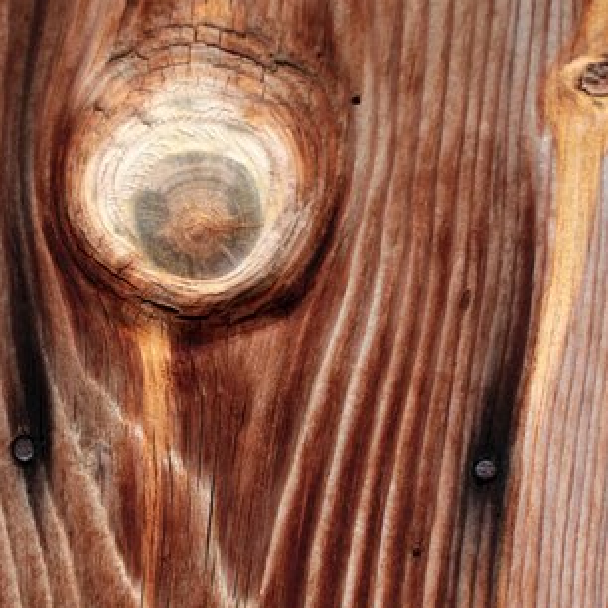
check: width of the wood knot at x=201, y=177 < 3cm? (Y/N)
N

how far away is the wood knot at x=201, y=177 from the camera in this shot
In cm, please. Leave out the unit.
34.6

